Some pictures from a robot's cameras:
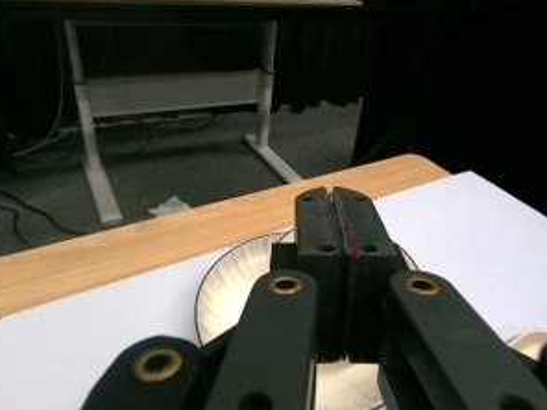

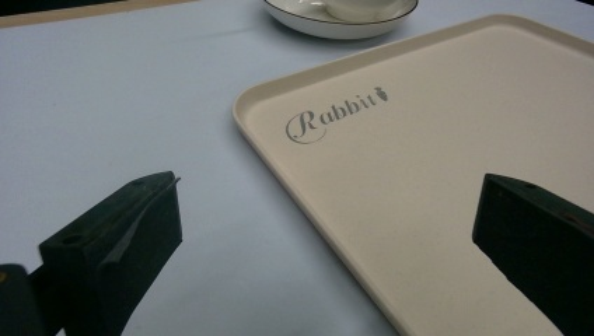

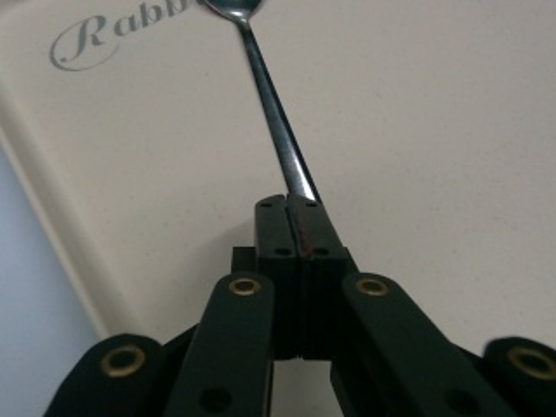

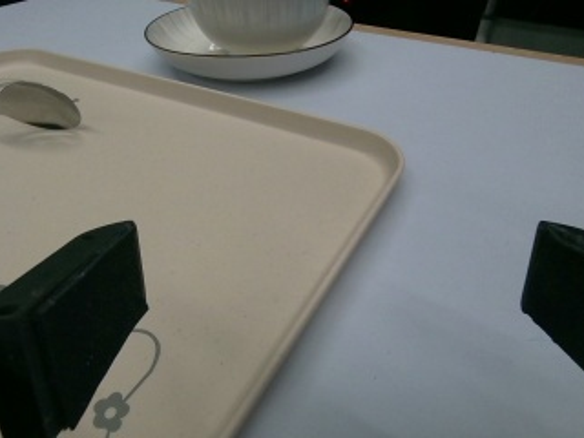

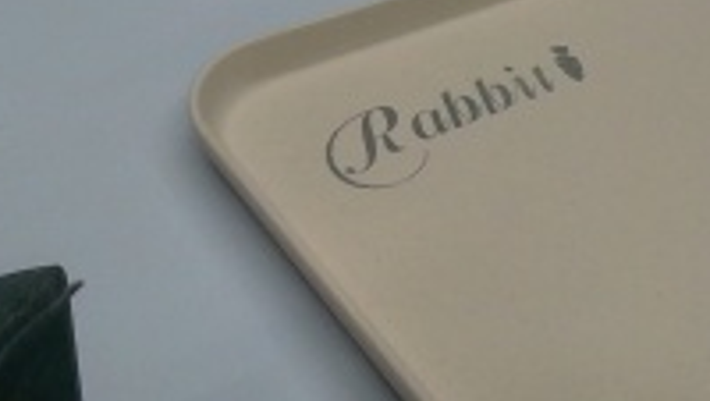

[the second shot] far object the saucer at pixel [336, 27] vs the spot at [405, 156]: the saucer at pixel [336, 27]
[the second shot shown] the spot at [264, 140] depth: 21.4cm
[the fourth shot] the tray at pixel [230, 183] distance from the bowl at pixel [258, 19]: 13.8cm
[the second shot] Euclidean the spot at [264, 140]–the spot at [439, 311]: 14.5cm
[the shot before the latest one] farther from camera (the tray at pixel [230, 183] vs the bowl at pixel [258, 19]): the bowl
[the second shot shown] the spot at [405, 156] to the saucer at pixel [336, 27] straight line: 15.5cm
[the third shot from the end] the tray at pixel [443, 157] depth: 14.4cm
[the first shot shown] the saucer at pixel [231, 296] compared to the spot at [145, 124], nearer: the saucer at pixel [231, 296]
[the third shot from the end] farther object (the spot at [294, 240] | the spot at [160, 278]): the spot at [160, 278]
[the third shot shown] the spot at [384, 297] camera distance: 7.0cm
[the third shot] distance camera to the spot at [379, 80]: 16.1cm
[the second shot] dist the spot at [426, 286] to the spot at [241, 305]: 9.1cm
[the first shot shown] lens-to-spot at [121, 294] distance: 35.3cm
